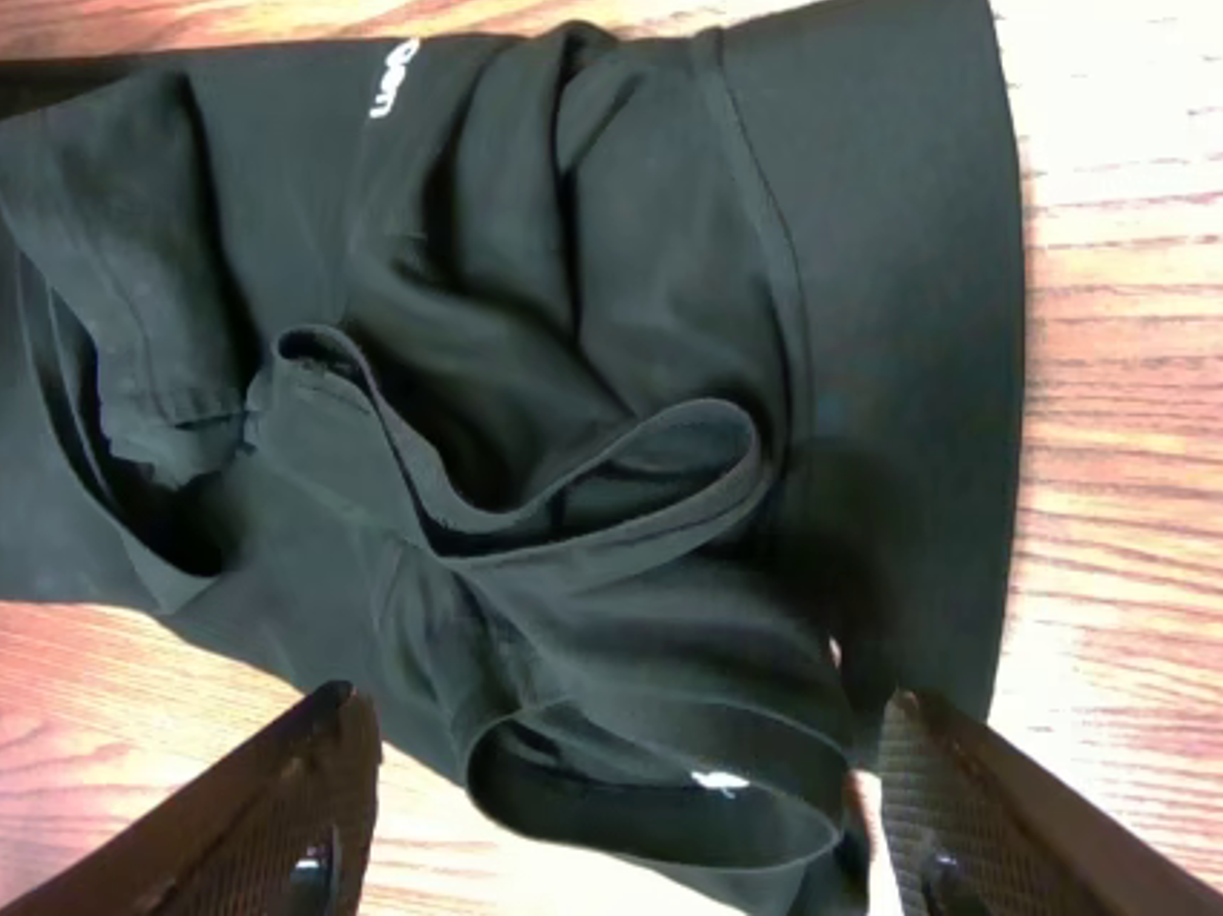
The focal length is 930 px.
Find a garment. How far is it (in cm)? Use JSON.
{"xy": [472, 346], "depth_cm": 23.1}
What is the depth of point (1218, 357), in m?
0.212
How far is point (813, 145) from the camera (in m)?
0.214
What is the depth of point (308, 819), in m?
0.077
